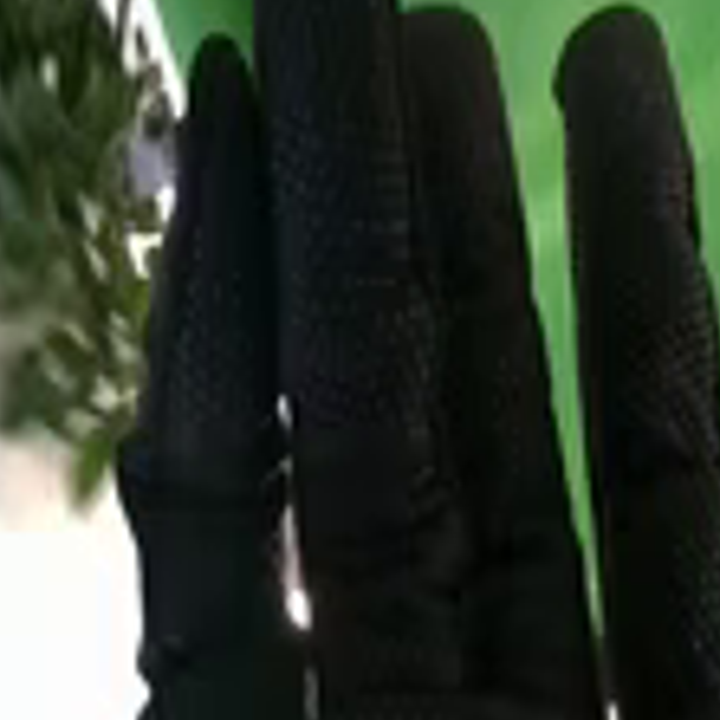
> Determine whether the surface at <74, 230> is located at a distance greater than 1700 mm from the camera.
Yes
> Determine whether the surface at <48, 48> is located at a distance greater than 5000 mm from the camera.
No
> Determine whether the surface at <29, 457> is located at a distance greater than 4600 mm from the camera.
No
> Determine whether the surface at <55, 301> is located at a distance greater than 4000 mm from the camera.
No
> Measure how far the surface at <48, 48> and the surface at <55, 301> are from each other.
52.9 cm
